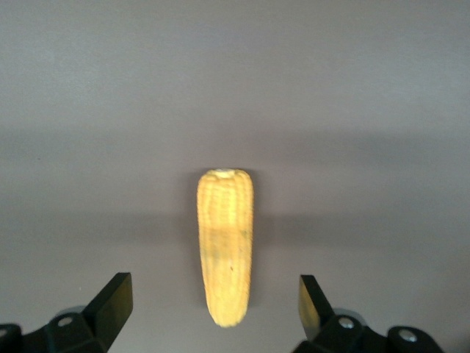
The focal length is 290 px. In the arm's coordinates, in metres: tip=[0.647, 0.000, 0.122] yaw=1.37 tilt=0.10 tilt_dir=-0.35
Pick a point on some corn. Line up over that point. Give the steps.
Corn: pixel (225, 246)
Going straight down, the gripper lands at: (224, 227)
Offset right in the picture ≈ 0.001 m
Offset up in the picture ≈ -0.018 m
Picture right, in the arm's axes = (cos(yaw), sin(yaw)) = (cos(1.37), sin(1.37)) = (0.199, 0.980)
Picture up, in the arm's axes = (-sin(yaw), cos(yaw)) = (-0.980, 0.199)
Move = offset right * picture right + offset up * picture up = 0.001 * (0.199, 0.980) + (-0.018) * (-0.980, 0.199) = (0.018, -0.003) m
Goal = tip + move = (0.647, 0.000) + (0.018, -0.003) = (0.665, -0.003) m
Length of the move = sqrt(0.018^2 + (-0.003)^2) = 0.018 m
Lined up already (within 0.02 m)? 0.018 < 0.02, so yes
